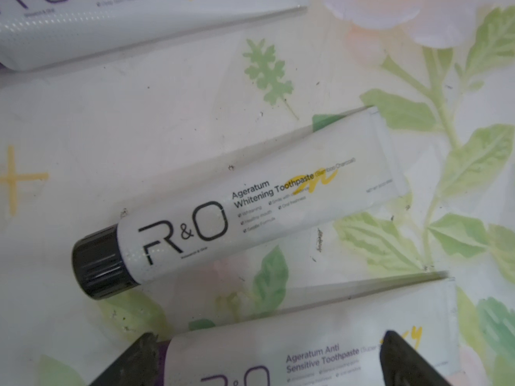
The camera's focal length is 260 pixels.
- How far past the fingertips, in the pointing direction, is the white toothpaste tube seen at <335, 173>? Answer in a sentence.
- The axial distance from the jaws to the white toothpaste tube seen at <335, 173> is 5.6 cm.
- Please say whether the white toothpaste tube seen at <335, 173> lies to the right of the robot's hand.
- yes
